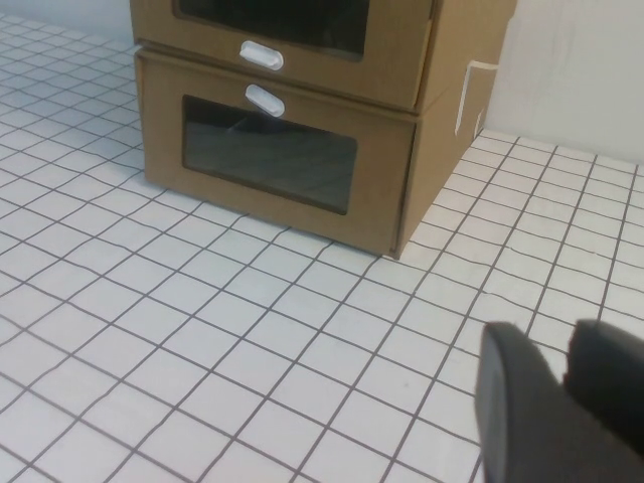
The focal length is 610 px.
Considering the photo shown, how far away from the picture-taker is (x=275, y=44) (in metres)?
0.50

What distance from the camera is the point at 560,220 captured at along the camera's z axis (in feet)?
2.10

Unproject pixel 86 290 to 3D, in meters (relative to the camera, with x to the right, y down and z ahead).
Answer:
(-0.190, 0.035, 0.510)

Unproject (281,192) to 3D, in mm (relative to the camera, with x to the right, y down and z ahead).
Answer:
(-31, -54, 583)

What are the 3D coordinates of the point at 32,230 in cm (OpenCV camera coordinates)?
(-26.4, -1.6, 57.5)

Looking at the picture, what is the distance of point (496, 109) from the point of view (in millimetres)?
808

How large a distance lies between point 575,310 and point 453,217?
0.16m

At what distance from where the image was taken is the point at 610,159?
76.1cm

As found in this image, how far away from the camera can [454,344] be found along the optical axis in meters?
0.48

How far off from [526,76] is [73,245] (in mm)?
572

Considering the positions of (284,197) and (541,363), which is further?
(284,197)

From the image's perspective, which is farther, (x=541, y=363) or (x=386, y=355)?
(x=386, y=355)

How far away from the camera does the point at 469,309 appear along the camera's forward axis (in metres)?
0.52

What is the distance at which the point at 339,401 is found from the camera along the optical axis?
16.81 inches

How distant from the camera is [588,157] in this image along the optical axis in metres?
0.76

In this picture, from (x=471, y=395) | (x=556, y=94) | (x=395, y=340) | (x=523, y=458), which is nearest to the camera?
(x=523, y=458)

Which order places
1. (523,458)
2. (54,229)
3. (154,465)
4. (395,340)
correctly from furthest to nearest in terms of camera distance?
(54,229)
(395,340)
(154,465)
(523,458)

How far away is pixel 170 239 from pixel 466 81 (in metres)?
0.33

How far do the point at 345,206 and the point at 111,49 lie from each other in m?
0.64

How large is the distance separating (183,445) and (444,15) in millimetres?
348

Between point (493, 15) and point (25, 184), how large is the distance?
1.693 feet

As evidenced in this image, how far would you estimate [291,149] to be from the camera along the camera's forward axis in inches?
21.89
